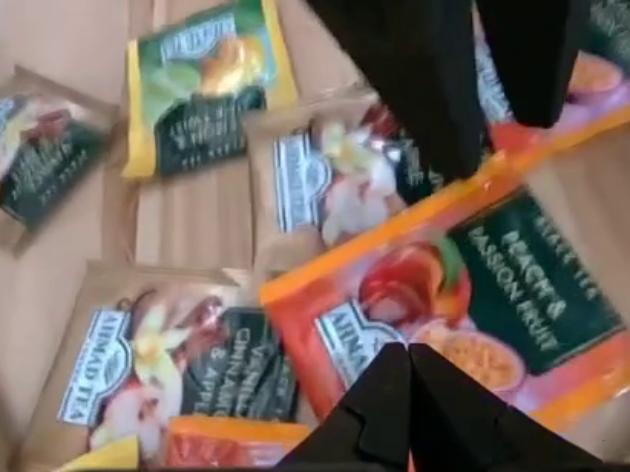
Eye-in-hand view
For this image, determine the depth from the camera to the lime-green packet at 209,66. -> 187 millimetres.
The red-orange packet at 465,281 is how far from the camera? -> 125 millimetres.
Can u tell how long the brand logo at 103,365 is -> 33 millimetres.
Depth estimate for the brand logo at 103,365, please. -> 141 millimetres.
